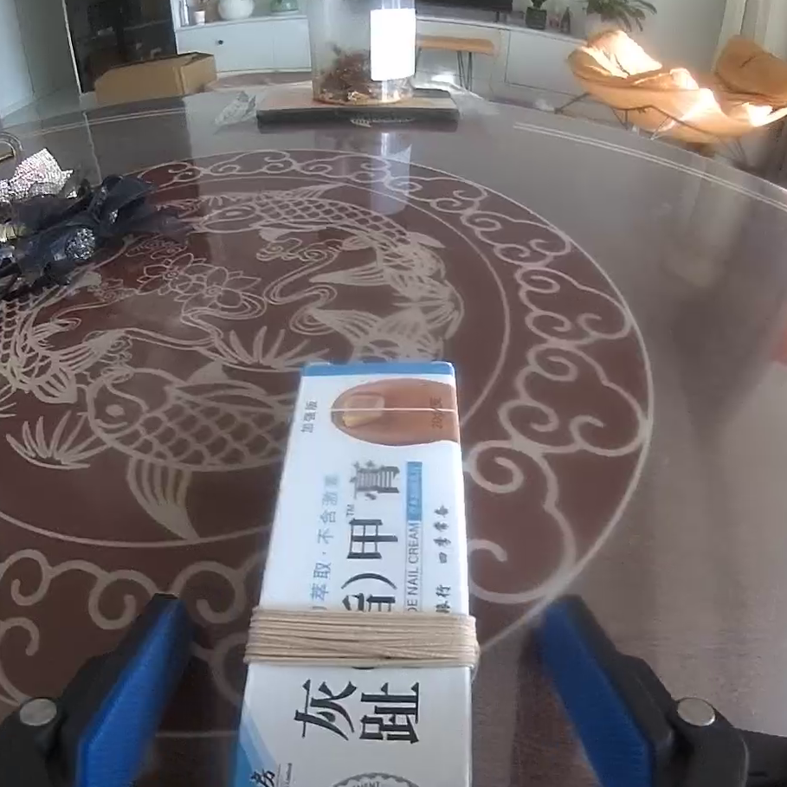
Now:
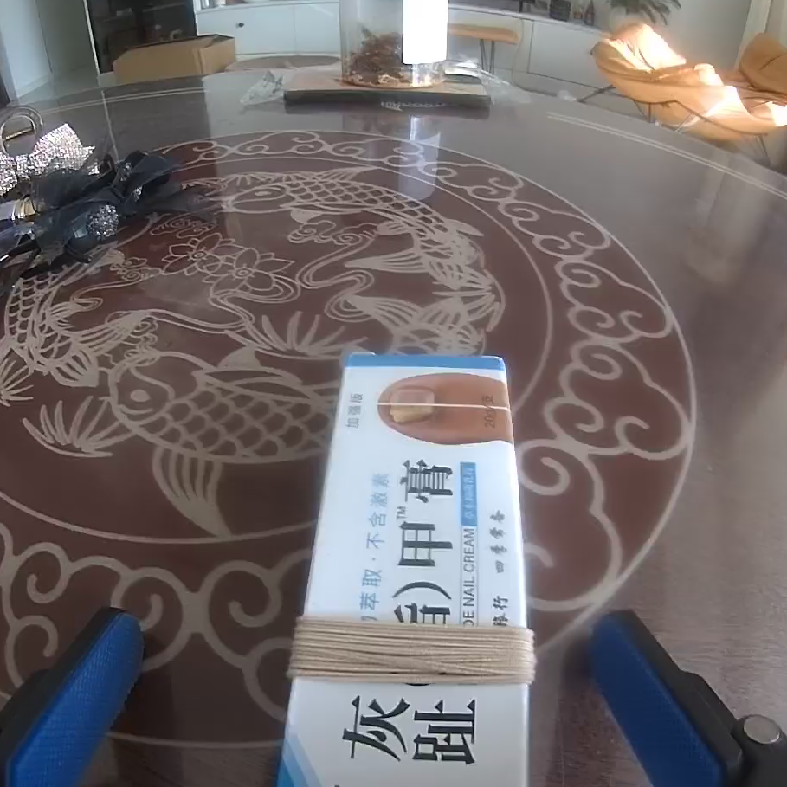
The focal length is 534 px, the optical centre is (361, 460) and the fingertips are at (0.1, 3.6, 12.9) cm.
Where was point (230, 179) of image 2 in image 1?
[203, 200]
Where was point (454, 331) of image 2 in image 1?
[412, 339]
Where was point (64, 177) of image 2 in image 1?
[43, 202]
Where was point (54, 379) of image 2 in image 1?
[36, 396]
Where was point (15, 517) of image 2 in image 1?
out of view
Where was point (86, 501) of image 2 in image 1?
[65, 510]
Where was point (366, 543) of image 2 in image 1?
[317, 538]
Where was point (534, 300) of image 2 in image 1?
[493, 307]
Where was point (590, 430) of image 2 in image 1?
[544, 430]
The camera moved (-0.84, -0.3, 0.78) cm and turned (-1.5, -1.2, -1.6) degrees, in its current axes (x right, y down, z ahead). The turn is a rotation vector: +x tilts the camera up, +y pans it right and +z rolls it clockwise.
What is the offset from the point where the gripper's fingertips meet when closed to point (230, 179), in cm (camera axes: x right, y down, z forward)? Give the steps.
Same point in image 1: (203, 200)
Lens distortion: too large to triangulate
Depth: about 25.7 cm
Right of the camera: about -7.2 cm
Down from the camera: about -15.4 cm
Offset = (right, down, depth) - fingertips = (-7.2, -15.4, 25.7) - (0.1, 3.6, 12.9) = (-7.3, -19.0, 12.8) cm
Between the fingers? no
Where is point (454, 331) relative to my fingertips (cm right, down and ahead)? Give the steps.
Same point in image 1: (412, 339)
Lens distortion: small
Without the rotation = (412, 339) rotated by (1.5, 1.2, 1.6) degrees = (427, 326)
Parallax in x = 427 - 454 = -27 px
Pixels from centre = 427 - 361 = 66 px
Depth = (focal length * move right - pixels from centre * move ahead) / parallax = (534 * (-0.84) - 66 * 0.78) / (-27) = (-448.56 - 51.48) / (-27) = -500.04 / (-27) = 18.5 cm
Right of the camera: about 3.3 cm
Down from the camera: about -4.6 cm
Offset = (right, down, depth) - fingertips = (3.3, -4.6, 18.5) - (0.1, 3.6, 12.9) = (3.2, -8.2, 5.6) cm
Between the fingers? no
